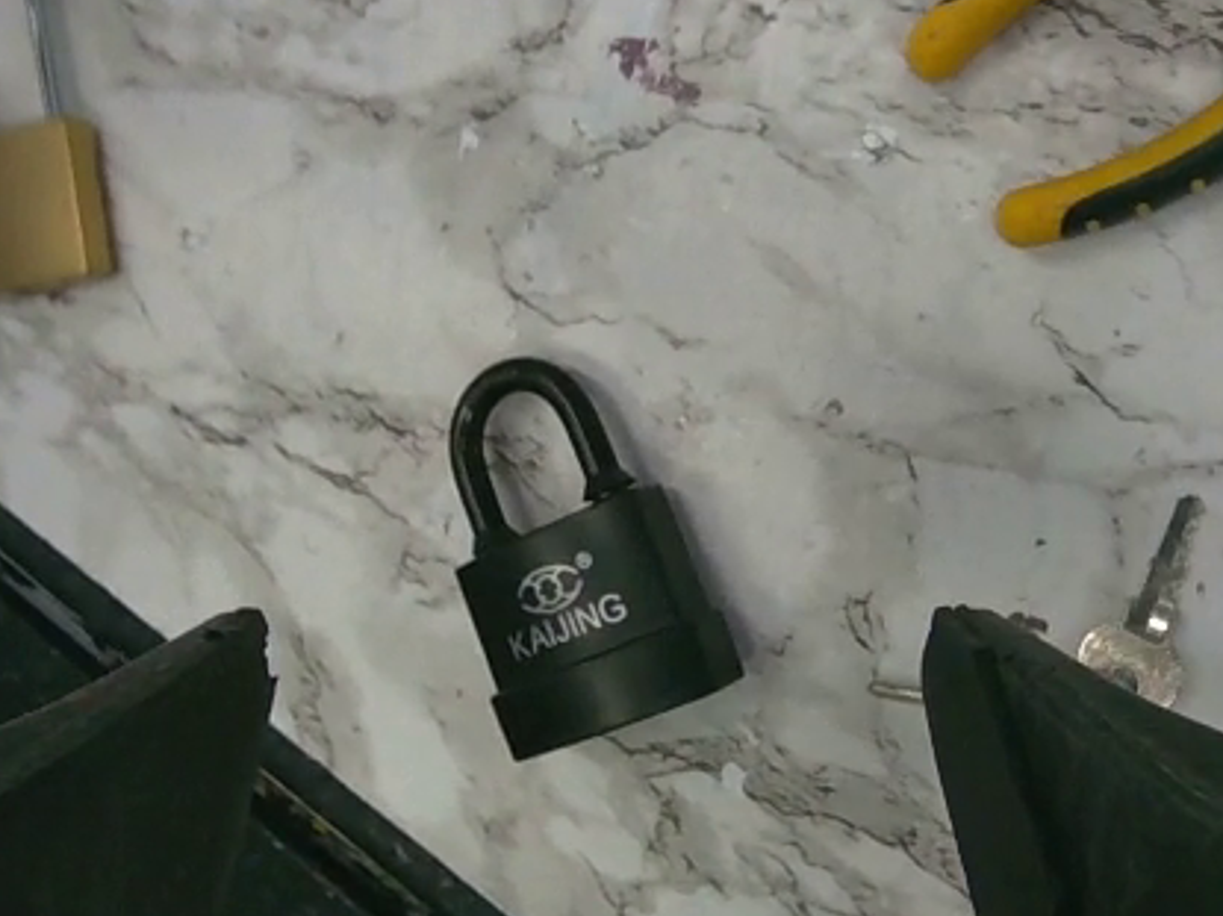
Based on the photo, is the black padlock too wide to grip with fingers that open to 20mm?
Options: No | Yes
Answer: Yes
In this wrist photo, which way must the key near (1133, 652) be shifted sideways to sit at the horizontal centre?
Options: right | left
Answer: left
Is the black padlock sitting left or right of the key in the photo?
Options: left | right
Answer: left
